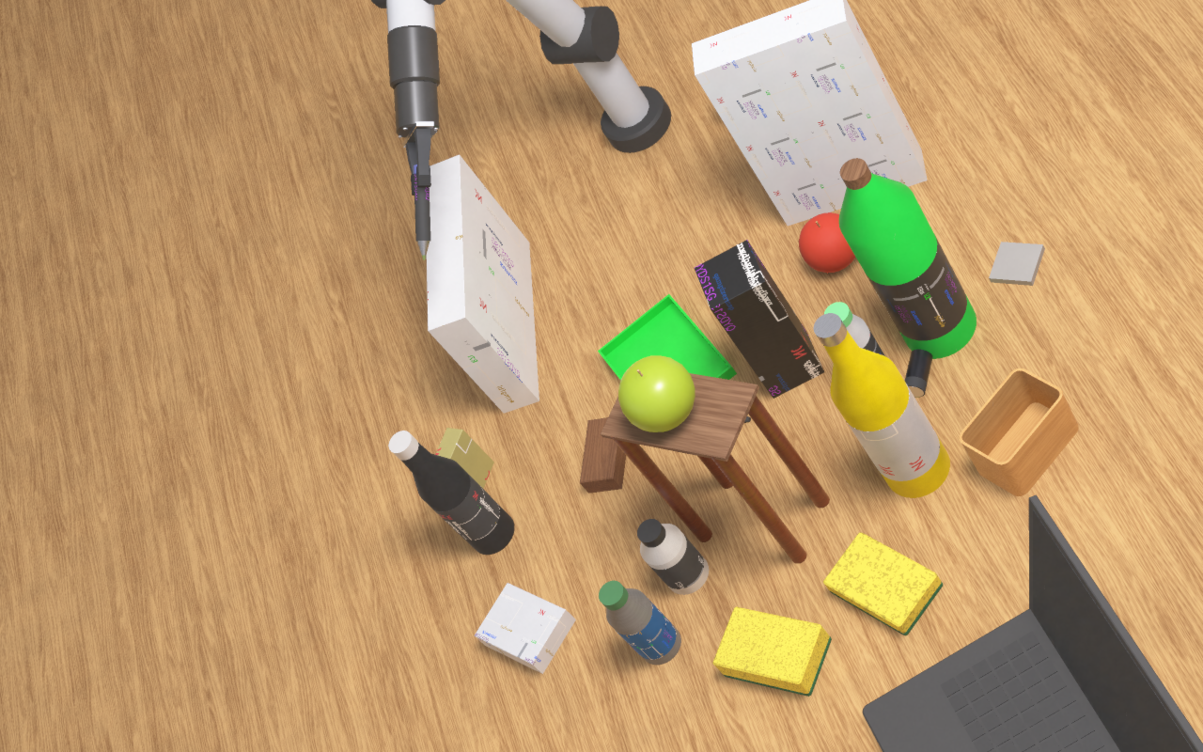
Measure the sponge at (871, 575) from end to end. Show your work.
Actual size ≈ 11.4 cm
Endpoints: (840, 557), (926, 608)
Size in the image = √((926 - 840)² + (608 - 557)²) = 100 px
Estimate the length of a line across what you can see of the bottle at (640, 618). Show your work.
Actual size ≈ 5.0 cm
Endpoints: (622, 637), (654, 605)
Size in the image = √((654 - 622)² + (637 - 605)²) = 45 px
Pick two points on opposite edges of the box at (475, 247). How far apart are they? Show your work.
Actual size ≈ 30.0 cm
Endpoints: (471, 169), (485, 393)
Size in the image = √((485 - 471)² + (393 - 169)²) = 224 px
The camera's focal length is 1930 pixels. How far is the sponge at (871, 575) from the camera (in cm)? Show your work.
Distance from the camera = focal length × actual size / size in the image = 1930 × 11.4 / 100 = 220.0 cm
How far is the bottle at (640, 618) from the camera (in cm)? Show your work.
Distance from the camera = focal length × actual size / size in the image = 1930 × 5.0 / 45 = 214.4 cm
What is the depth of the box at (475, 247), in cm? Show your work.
Distance from the camera = focal length × actual size / size in the image = 1930 × 30.0 / 224 = 258.5 cm
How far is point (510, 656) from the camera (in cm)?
227.8
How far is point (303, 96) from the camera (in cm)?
304.7
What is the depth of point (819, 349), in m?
2.336
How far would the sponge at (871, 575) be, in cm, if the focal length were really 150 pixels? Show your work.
Distance from the camera = focal length × actual size / size in the image = 150 × 11.4 / 100 = 17.1 cm
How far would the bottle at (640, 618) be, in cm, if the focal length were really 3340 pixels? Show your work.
Distance from the camera = focal length × actual size / size in the image = 3340 × 5.0 / 45 = 371.1 cm
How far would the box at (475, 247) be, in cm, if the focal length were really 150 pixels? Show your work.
Distance from the camera = focal length × actual size / size in the image = 150 × 30.0 / 224 = 20.1 cm
